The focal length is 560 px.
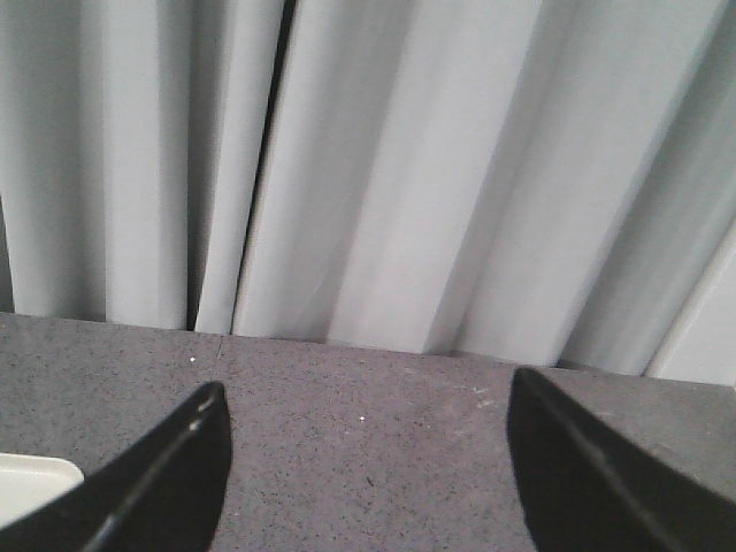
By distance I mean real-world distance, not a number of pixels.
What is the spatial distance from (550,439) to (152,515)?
6.0cm

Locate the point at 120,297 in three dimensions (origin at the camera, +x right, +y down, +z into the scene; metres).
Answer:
(-0.277, 0.039, 0.646)

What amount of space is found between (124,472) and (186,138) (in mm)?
517

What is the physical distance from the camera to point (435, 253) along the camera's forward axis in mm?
635

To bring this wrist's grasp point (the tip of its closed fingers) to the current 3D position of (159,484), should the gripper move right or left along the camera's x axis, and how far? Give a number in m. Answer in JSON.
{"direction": "left", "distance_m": 0.031}

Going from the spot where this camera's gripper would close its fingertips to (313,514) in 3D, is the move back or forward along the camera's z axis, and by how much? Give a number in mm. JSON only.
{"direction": "forward", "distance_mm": 377}

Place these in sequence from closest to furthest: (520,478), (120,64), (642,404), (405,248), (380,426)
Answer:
(520,478)
(120,64)
(380,426)
(405,248)
(642,404)

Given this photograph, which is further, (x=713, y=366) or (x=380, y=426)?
(x=713, y=366)

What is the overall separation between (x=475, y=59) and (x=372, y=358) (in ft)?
1.15

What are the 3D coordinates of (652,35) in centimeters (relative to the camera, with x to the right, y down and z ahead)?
(27.1, -21.4, 53.8)

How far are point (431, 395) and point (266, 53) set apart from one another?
400 mm

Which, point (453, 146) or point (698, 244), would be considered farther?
point (698, 244)

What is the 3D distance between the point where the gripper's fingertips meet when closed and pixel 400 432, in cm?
49.6

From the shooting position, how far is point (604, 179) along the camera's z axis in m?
0.61

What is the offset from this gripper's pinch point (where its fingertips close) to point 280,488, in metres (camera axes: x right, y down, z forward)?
(-0.079, 0.170, 0.393)

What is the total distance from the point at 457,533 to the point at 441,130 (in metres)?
0.38

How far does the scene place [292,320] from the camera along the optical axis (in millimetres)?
687

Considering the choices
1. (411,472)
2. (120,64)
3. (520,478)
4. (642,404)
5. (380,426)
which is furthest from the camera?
(642,404)

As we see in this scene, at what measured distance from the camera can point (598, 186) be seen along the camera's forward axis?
0.61 metres

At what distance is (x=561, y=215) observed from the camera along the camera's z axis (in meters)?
0.64

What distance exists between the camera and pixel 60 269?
631 mm

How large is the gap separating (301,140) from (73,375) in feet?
1.08

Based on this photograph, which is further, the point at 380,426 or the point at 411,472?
the point at 380,426

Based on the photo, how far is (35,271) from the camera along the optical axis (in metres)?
0.61

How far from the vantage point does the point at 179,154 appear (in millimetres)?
556

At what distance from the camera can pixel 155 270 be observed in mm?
611

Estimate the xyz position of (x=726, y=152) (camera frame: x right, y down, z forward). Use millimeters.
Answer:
(386, -118, 610)
